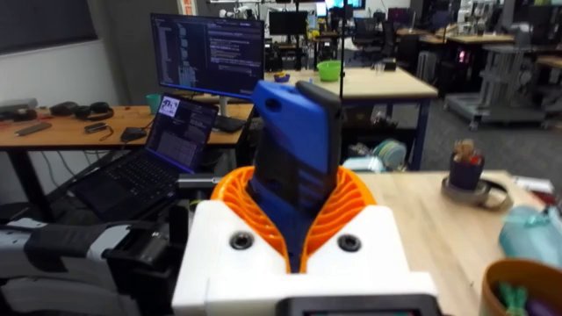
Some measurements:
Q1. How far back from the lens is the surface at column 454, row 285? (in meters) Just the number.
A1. 0.5

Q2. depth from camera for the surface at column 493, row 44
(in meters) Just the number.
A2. 4.0

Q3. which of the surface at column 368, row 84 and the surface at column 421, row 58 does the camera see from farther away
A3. surface at column 421, row 58

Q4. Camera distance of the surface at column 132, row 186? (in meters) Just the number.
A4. 0.9

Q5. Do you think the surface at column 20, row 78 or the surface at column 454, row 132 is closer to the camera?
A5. surface at column 20, row 78

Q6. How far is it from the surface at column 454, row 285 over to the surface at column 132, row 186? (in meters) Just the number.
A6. 0.8

